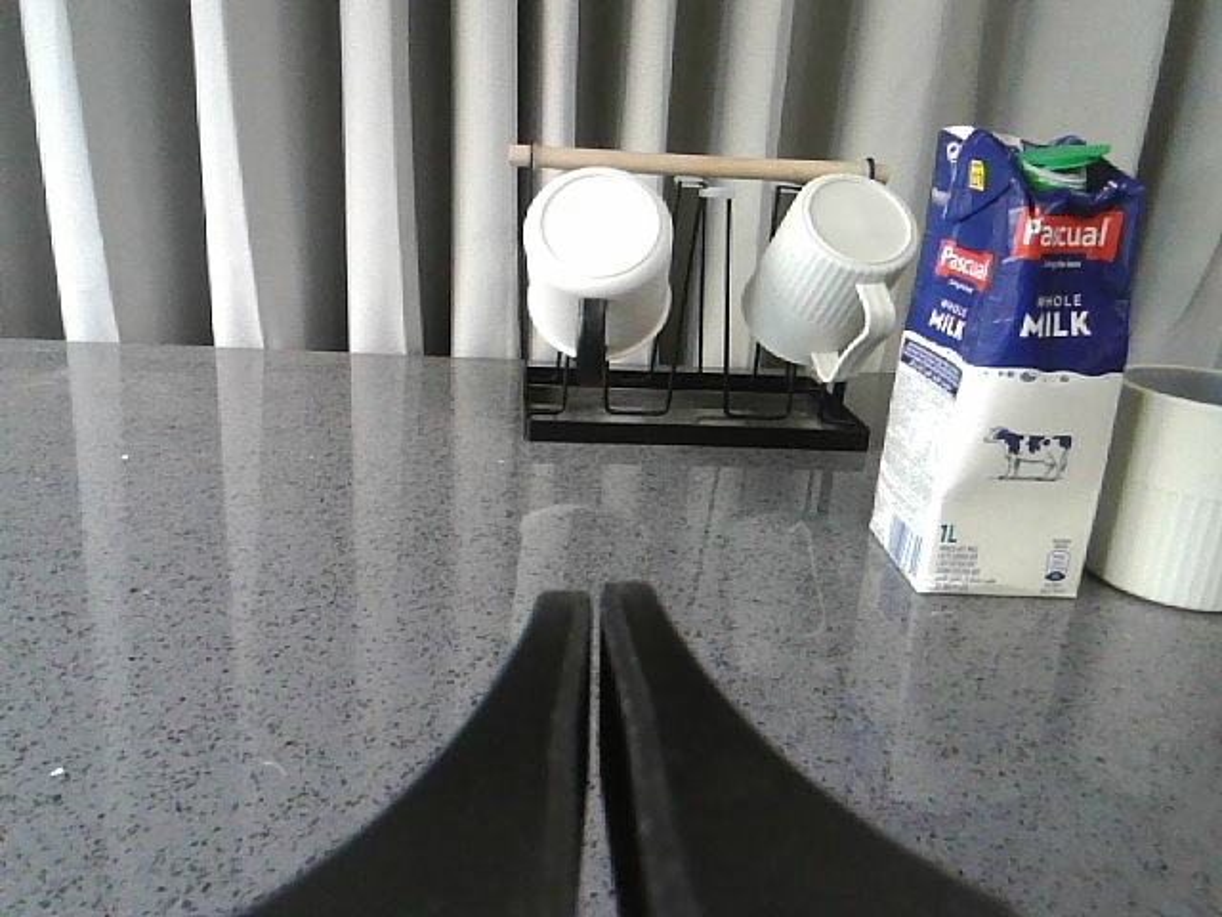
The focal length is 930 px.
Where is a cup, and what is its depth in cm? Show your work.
Pixel: (816, 300)
Opposite edges: (788, 359), (885, 190)
Span in pixels = √((885 − 788)² + (359 − 190)²) = 195 px
Real span ≈ 11.7 cm
Distance from the camera = focal length × real span ÷ span in pixels = 930 × 11.7 ÷ 195 = 55.8 cm
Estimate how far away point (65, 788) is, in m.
0.29
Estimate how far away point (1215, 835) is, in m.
0.30
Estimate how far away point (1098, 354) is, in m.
0.39
